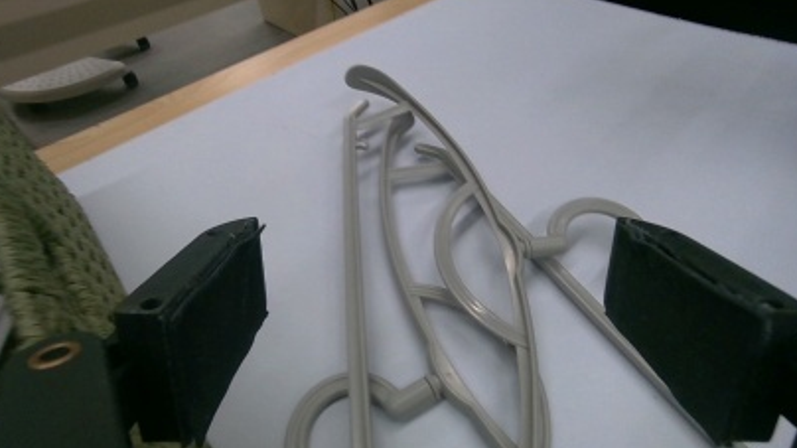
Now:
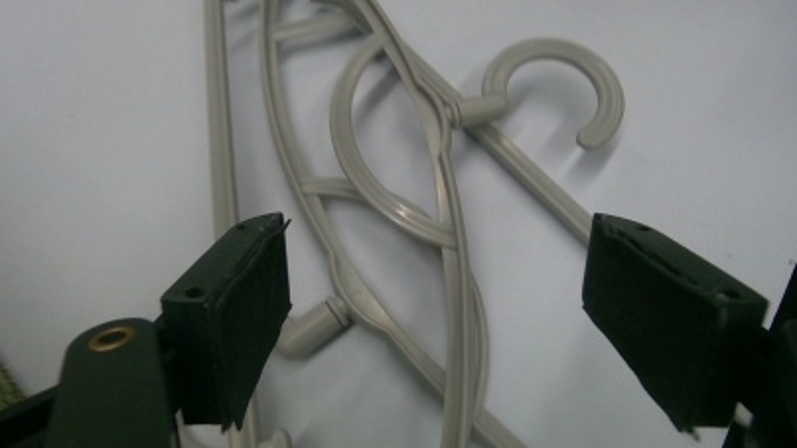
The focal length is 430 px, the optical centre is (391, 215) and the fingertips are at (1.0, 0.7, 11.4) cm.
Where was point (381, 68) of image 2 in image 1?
[467, 207]
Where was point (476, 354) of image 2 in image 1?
[542, 435]
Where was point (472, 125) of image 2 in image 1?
[538, 257]
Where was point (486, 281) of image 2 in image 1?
[549, 381]
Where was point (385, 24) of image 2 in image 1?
[475, 176]
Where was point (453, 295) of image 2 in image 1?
[525, 384]
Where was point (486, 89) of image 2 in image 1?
[550, 232]
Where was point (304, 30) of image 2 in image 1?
[409, 173]
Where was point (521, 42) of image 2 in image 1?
[578, 199]
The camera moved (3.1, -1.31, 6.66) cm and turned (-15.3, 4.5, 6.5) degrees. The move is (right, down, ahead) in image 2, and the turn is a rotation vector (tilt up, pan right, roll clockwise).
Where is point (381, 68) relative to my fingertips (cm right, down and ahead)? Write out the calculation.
Same point in image 1: (467, 207)
Lens distortion: small
With the camera's turn undone = (467, 207) rotated by (15.3, -4.5, -6.5) degrees = (427, 83)
Parallax in x = 427 - 381 = 46 px
Pixels from centre = 427 - 391 = 36 px
Depth = (focal length * move right - pixels from centre * move ahead) / parallax = (430 * 3.1 - 36 * 6.66) / 46 = (1333 - 239.76) / 46 = 1093.24 / 46 = 23.8 cm
Right of the camera = (x - centre x) * depth / focal length = (381 - 391) * 23.8 / 430 = -0.6 cm
Down from the camera = (y - centre y) * depth / focal length = (68 - 215) * 23.8 / 430 = -8.1 cm
From the fingertips = (right, down, depth) - fingertips = (-0.6, -8.1, 23.8) - (1.0, 0.7, 11.4) = (-1.6, -8.8, 12.4) cm
Between the fingers? no
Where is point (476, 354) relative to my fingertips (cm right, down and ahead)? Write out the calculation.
Same point in image 1: (542, 435)
Lens distortion: small
With the camera's turn undone = (542, 435) rotated by (15.3, -4.5, -6.5) degrees = (509, 287)
Parallax in y = 287 - 354 = -67 px
Pixels from centre = 287 - 215 = 72 px
Depth = (focal length * move down - pixels from centre * move ahead) / parallax = (430 * (-1.31) - 72 * 6.66) / (-67) = (-563.3 - 479.52) / (-67) = -1042.82 / (-67) = 15.6 cm
Right of the camera = (x - centre x) * depth / focal length = (476 - 391) * 15.6 / 430 = 3.1 cm
Down from the camera = (y - centre y) * depth / focal length = (354 - 215) * 15.6 / 430 = 5.0 cm
From the fingertips = (right, down, depth) - fingertips = (3.1, 5.0, 15.6) - (1.0, 0.7, 11.4) = (2.1, 4.3, 4.2) cm
Between the fingers? no
